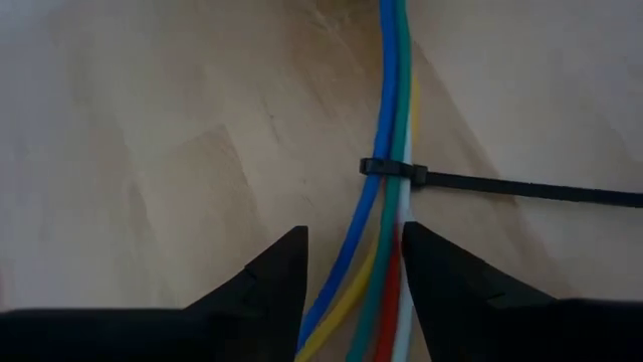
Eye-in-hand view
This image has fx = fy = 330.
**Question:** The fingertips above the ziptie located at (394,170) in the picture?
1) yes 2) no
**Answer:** 2) no

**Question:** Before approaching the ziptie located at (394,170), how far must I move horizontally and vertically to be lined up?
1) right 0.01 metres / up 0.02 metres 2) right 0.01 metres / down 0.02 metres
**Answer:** 1) right 0.01 metres / up 0.02 metres

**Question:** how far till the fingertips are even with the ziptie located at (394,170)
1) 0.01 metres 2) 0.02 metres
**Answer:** 1) 0.01 metres

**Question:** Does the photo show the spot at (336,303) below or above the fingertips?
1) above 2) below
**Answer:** 2) below

